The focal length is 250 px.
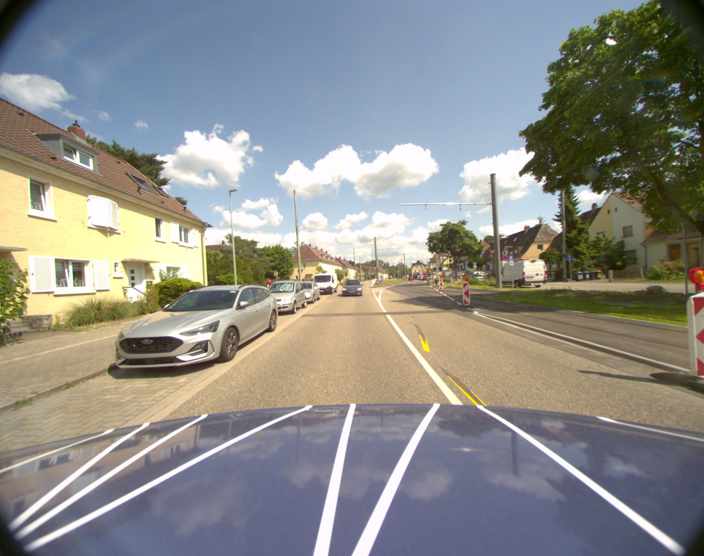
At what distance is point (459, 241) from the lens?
128 feet

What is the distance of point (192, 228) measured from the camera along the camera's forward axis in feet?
58.9

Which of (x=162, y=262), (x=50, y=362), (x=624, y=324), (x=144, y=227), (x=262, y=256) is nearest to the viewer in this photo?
(x=50, y=362)

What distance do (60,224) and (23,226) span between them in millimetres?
1180

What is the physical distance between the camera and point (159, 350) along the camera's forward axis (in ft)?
13.0

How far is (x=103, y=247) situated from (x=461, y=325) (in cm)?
1591

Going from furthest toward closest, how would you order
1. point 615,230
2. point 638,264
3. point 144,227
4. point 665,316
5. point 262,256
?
1. point 262,256
2. point 615,230
3. point 638,264
4. point 144,227
5. point 665,316

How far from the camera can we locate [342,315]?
11221 mm

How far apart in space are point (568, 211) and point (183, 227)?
120 feet

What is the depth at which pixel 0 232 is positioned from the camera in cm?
818

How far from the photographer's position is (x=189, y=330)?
14.0 ft

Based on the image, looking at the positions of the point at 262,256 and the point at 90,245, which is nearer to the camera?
the point at 90,245

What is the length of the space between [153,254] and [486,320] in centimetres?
1759

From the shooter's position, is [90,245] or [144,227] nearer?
[90,245]

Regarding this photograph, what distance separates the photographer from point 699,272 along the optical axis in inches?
380

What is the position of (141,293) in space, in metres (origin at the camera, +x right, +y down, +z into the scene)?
(-11.57, 0.70, 13.49)

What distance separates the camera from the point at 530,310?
10.8 m

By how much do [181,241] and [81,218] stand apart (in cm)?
634

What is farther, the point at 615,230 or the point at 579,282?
the point at 615,230

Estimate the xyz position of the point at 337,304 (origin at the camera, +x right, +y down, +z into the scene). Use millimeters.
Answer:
(-1043, 1533, 15999)

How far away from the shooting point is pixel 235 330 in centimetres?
507

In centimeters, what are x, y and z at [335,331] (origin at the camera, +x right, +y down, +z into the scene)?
(-58, 163, 799)

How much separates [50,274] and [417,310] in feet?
49.6
